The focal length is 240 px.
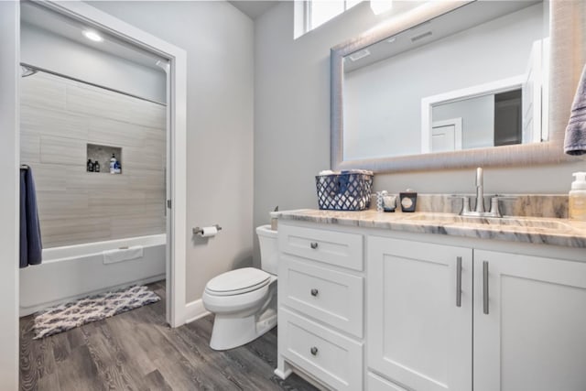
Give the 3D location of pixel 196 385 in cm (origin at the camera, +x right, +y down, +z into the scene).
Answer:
(-49, 97, 123)

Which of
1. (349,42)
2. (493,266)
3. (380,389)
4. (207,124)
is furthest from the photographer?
(207,124)

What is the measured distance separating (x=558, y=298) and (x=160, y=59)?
238cm

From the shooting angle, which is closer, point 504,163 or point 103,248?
point 504,163

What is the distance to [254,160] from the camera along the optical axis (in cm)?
229

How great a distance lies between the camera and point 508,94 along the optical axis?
1.11 meters

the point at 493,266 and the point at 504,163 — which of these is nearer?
the point at 493,266

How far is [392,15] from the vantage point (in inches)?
56.7

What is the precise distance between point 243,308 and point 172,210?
33.9 inches

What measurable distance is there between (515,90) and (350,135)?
0.82m

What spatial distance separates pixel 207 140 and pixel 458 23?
1751 millimetres

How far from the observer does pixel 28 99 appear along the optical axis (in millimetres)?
2260

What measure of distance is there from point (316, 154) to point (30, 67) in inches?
108

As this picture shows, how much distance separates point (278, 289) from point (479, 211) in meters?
1.03

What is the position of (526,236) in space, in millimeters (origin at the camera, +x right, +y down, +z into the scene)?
(639, 113, 666)

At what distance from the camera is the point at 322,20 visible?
73.8 inches

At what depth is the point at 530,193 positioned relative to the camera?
106 centimetres

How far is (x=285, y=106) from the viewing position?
2.01 meters

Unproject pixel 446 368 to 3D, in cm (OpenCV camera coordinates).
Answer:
(51, 58, 81)

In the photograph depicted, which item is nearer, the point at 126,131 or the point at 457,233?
the point at 457,233

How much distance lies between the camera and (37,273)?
1.93m

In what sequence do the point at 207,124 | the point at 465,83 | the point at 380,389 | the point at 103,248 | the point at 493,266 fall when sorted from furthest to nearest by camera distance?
the point at 103,248 > the point at 207,124 > the point at 465,83 > the point at 380,389 > the point at 493,266

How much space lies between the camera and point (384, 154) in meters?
1.49
